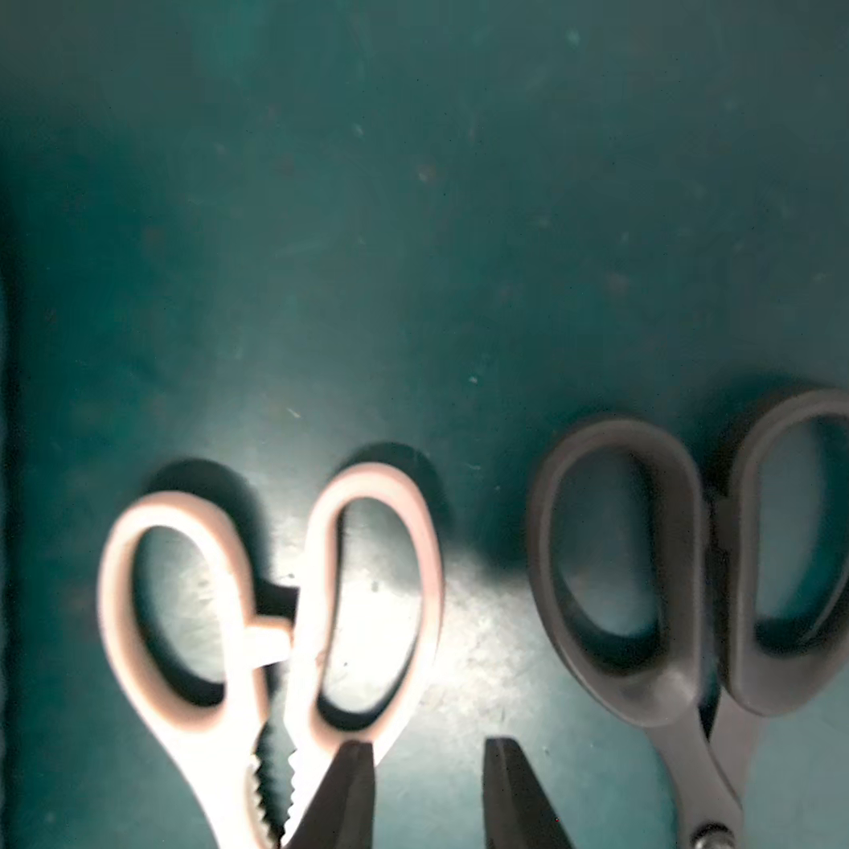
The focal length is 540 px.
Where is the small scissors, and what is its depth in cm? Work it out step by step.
Pixel: (207, 738)
Edges: (153, 732), (442, 602)
Apparent span = sqrt((442 - 153)**2 + (732 - 602)**2) = 317 px
True span ~ 7.4 cm
Depth = focal length * true span / apparent span = 540 * 7.4 / 317 = 12.6 cm
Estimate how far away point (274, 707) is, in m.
0.13
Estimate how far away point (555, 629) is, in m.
0.11
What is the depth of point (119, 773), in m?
0.14
